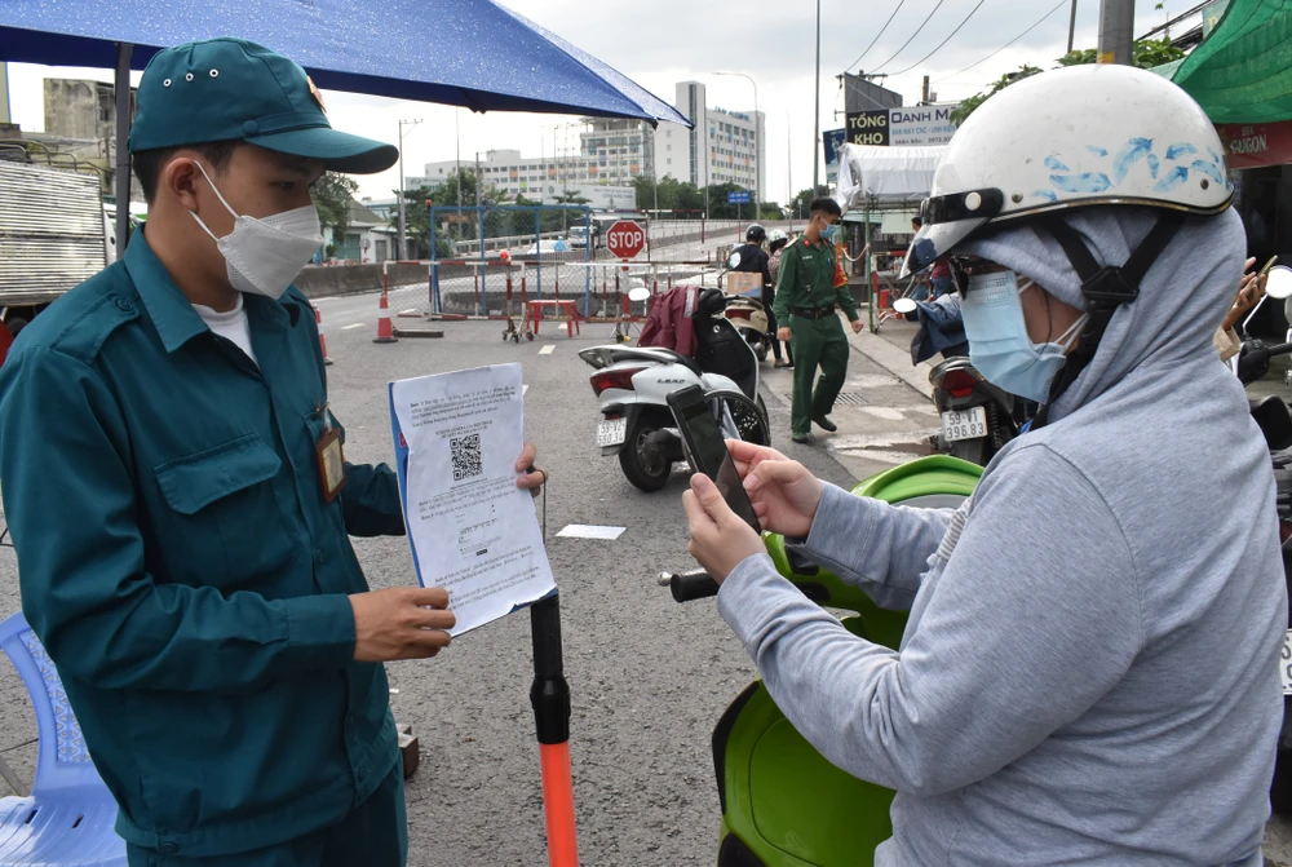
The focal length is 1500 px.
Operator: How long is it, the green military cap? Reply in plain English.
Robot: About 0.8 feet.
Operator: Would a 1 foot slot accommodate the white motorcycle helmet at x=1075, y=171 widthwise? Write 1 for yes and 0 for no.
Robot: 1
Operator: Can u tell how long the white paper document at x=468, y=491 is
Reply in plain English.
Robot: 0.9 feet end to end.
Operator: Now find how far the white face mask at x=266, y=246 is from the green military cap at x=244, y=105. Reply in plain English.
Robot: Approximately 0.5 feet.
